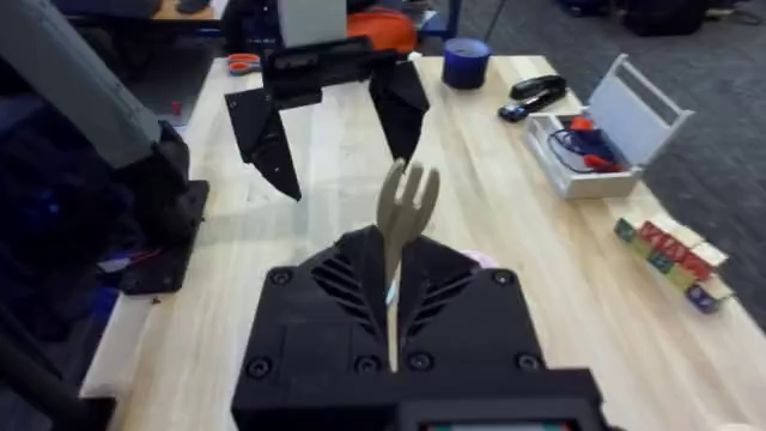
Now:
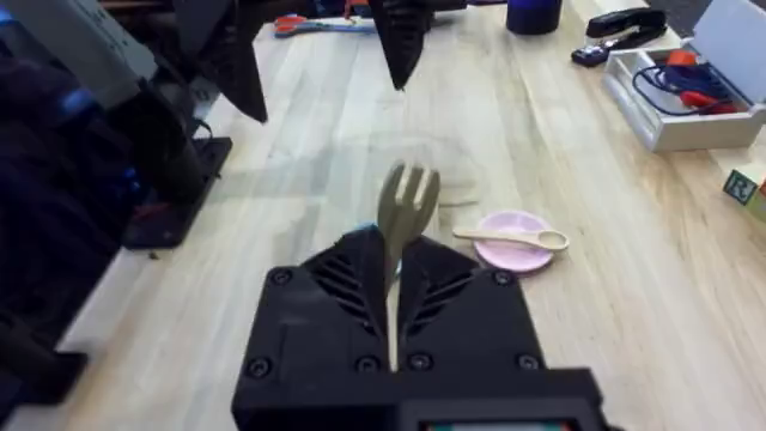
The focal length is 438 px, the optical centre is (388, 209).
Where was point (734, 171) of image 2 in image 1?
[621, 219]
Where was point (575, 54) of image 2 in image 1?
[500, 111]
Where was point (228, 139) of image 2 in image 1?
[204, 182]
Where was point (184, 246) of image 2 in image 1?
[184, 289]
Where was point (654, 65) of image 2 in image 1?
[562, 128]
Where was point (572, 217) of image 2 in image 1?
[512, 254]
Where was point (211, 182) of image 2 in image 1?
[197, 226]
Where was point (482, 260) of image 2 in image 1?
hidden
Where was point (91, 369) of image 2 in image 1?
[120, 410]
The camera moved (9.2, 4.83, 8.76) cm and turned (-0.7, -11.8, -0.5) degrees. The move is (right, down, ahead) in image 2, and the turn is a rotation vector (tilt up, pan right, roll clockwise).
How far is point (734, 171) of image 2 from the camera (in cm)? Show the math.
Same point in image 1: (621, 219)
Lens distortion: small
Corrected for the turn = (621, 219) rotated by (0.7, 11.8, 0.5) degrees = (753, 217)
Disparity in y = 217 - 171 = 46 px
Pixels from centre = 217 - 209 = 8 px
Depth = (focal length · move down - pixels from centre · move ahead) / disparity = (438 · 4.83 - 8 · 8.76) / 46 = (2115.54 - 70.08) / 46 = 2045.46 / 46 = 44.5 cm
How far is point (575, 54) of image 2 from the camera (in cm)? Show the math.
Same point in image 1: (500, 111)
Lens distortion: small
Corrected for the turn = (500, 111) rotated by (0.7, 11.8, 0.5) degrees = (604, 99)
Disparity in y = 99 - 54 = 45 px
Pixels from centre = 99 - 209 = -110 px
Depth = (focal length · move down - pixels from centre · move ahead) / disparity = (438 · 4.83 - (-110) · 8.76) / 45 = (2115.54 - (-963.6)) / 45 = 3079.14 / 45 = 68.4 cm
